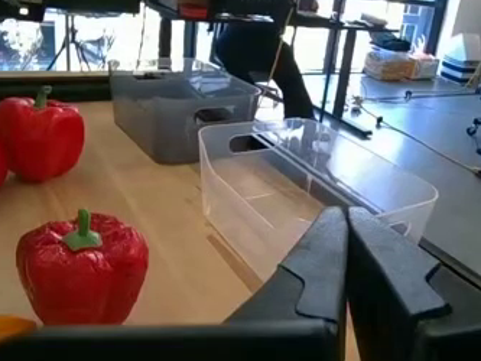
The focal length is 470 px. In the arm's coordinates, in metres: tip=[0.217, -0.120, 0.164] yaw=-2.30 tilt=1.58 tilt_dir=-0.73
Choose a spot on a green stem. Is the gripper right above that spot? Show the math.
Green stem: pixel (83, 238)
Where the gripper would land: below the image
Gap right in the image ≈ -0.127 m
Gap up in the image ≈ 0.142 m
Image right, in the arm's axes = (cos(yaw), sin(yaw)) = (cos(-2.30), sin(-2.30)) = (-0.666, -0.746)
Image up, in the arm's axes = (-sin(yaw), cos(yaw)) = (0.746, -0.666)
Move = gap right · image right + gap up · image up = -0.127 · (-0.666, -0.746) + 0.142 · (0.746, -0.666) = (0.191, 0.000) m
Target = tip + move = (0.217, -0.120) + (0.191, 0.000) = (0.408, -0.120) m
Distance to move = √(0.191² + 0.000²) = 0.191 m
Lined up (within 0.02 m)? 0.191 ≥ 0.02, so no
